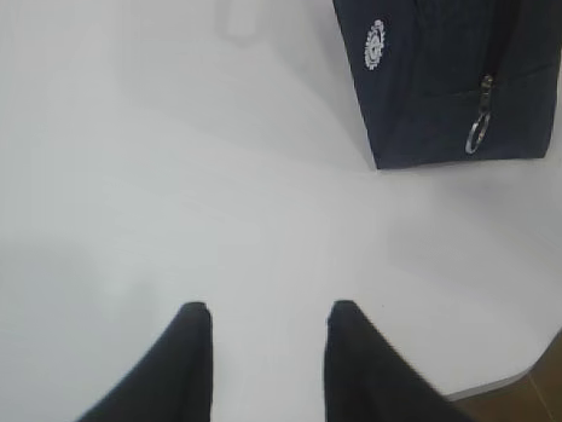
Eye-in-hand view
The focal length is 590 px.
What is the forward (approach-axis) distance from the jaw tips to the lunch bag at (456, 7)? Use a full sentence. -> Counting only the direction the gripper points, the lunch bag at (456, 7) is ahead of the jaw tips by 26.2 cm.
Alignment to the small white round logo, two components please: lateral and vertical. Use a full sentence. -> The lateral and vertical move bringing the gripper in line with the small white round logo is 8.0 cm to the right and 2.2 cm up.
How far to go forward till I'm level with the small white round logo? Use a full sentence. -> Moving straight along its axis, the tool tip reaches the level of the small white round logo after 33.9 cm.
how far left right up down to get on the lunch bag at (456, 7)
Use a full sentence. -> To center the lunch bag at (456, 7) on the tool axis, the gripper moves 11.1 cm to the right and 4.9 cm up.
